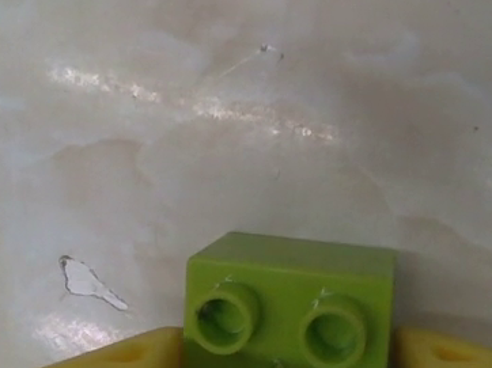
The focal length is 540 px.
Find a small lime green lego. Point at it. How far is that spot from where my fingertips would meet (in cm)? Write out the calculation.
Where the fingertips would meet: pixel (290, 354), depth: about 9.3 cm
Small lime green lego: pixel (288, 317), depth: about 7.9 cm
Ahead = object depth - fingertip depth = 7.9 - 9.3 = -1.4 cm
Right of the fingertips: about 0.0 cm
Down from the fingertips: about -1.1 cm
Distance = sqrt(ahead^2 + right^2 + down^2) = sqrt((-1.4)^2 + 0.0^2 + (-1.1)^2) = 1.8 cm
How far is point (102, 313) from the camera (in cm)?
10.8
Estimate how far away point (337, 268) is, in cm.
8.1
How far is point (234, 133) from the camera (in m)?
0.100
